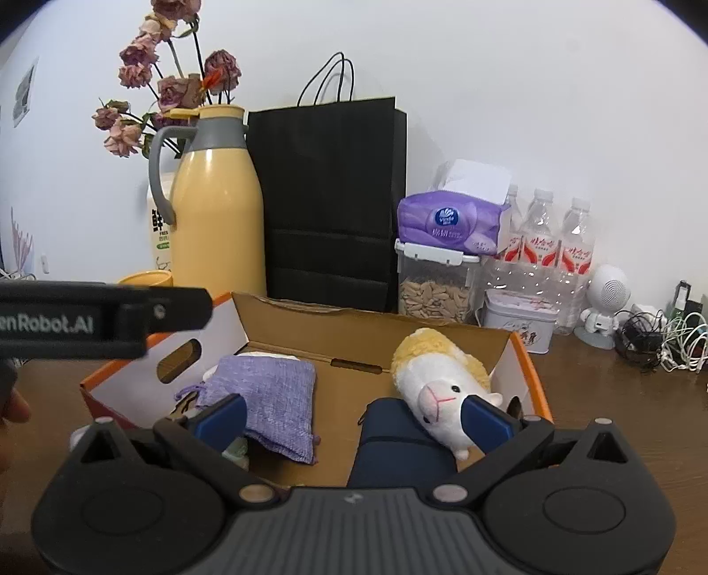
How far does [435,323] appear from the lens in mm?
327

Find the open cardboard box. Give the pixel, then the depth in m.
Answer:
(310, 341), 0.376 m

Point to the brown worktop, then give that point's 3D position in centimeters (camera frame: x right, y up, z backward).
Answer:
(620, 398), at (33.4, -10.0, -30.6)

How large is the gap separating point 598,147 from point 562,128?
7.2 centimetres

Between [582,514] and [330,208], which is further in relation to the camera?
[330,208]

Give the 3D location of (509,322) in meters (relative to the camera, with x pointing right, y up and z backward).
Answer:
(0.208, -0.004, -0.410)

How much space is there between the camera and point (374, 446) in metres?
0.21

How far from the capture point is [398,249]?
432mm

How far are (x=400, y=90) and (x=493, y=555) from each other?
23.17 inches

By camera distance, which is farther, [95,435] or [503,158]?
[503,158]

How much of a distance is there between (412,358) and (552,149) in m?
0.44

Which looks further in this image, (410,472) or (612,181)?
(612,181)

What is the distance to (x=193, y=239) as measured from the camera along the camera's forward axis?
1.207 ft

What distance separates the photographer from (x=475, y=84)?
408 mm

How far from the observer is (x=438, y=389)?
20.1cm

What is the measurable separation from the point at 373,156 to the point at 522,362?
0.32 meters

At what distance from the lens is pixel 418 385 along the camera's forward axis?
8.69 inches

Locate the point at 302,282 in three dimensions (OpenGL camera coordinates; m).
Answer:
(-0.082, 0.057, -0.510)

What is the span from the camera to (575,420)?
0.28 metres
